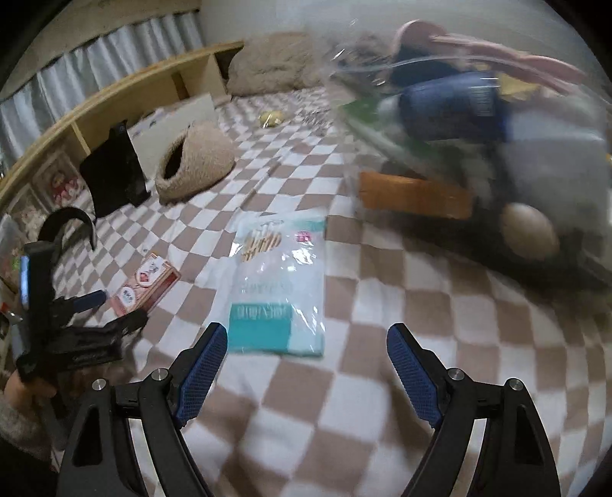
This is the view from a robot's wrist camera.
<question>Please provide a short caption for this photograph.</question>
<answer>Gripper above a cluttered checkered cloth</answer>
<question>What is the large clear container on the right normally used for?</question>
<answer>Storing and carrying assorted items</answer>
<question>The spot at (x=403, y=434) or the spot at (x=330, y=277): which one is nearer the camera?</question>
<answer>spot at (x=403, y=434)</answer>
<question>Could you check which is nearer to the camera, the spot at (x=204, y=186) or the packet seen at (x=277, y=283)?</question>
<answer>packet seen at (x=277, y=283)</answer>
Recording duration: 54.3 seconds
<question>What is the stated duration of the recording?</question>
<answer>The stated duration of the recording is 54.3 seconds.</answer>
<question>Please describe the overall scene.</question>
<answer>A brown and white checkered cloth covers a surface on which a clear and teal packet, a small box and a woven, rounded object with an opening are placed. A large transparent container filled with assorted items stands on the right, while shelving and a pale curtain are visible on the left. Black gripper fingers with blue pads extend into the foreground, and a hand holds another black device at the left edge.</answer>
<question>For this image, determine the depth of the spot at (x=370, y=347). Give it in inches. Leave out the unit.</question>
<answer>5.5</answer>
